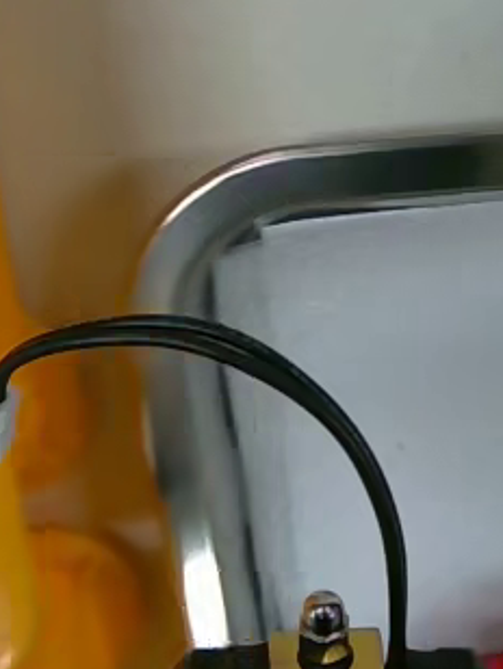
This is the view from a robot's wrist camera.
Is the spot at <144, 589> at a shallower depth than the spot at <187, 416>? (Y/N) N
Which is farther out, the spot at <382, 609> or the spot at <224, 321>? The spot at <382, 609>
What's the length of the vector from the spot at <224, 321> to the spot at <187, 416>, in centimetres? 2.5 centimeters
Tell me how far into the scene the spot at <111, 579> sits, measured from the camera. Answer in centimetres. 22.9 centimeters
